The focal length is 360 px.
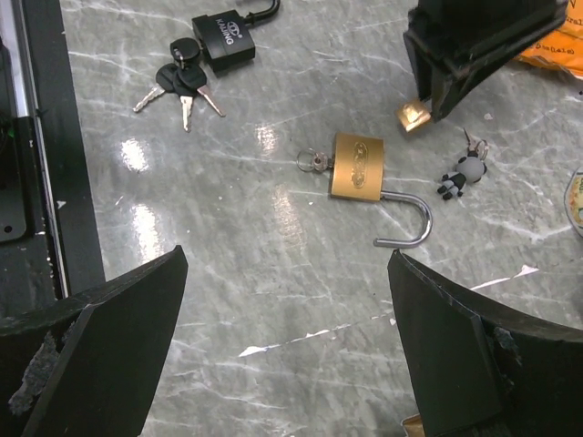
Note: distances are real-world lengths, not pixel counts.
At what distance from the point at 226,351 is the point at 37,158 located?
257 millimetres

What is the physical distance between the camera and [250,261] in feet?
1.136

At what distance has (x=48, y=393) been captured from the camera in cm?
7.0

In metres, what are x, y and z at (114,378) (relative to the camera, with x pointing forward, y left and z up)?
(0.094, 0.049, -0.043)

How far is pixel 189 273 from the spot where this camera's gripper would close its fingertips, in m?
0.215

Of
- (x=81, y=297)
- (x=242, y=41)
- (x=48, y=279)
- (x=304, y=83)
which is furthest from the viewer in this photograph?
(x=304, y=83)

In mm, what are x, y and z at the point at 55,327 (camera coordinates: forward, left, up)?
(73, 50, -23)

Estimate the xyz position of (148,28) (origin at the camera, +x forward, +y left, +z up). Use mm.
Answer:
(375, 157, 198)

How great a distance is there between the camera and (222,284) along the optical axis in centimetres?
33.9

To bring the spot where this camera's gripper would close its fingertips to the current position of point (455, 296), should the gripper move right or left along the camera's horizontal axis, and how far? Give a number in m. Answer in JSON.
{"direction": "right", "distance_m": 0.047}

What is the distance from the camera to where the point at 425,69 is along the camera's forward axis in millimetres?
333

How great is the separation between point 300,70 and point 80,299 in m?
0.351

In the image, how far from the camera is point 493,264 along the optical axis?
1.240ft

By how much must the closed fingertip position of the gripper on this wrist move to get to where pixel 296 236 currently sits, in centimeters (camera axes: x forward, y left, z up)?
(20.7, -0.4, -0.1)

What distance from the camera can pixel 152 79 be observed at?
0.365 metres

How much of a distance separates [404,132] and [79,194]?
0.337 m

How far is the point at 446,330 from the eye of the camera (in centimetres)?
9.0

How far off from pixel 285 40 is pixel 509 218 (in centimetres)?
31.4

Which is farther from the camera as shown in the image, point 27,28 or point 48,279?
point 27,28

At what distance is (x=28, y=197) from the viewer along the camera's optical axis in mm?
328

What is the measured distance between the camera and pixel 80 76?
1.170ft

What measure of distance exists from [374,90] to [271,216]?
7.20 inches

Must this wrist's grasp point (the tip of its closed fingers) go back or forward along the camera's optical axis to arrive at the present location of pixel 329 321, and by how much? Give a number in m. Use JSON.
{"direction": "forward", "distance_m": 0.196}

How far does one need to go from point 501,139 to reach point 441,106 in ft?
0.407

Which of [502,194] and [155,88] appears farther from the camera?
[502,194]

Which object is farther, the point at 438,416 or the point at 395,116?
the point at 395,116

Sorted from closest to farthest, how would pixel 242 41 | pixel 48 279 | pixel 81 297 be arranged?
pixel 81 297
pixel 48 279
pixel 242 41
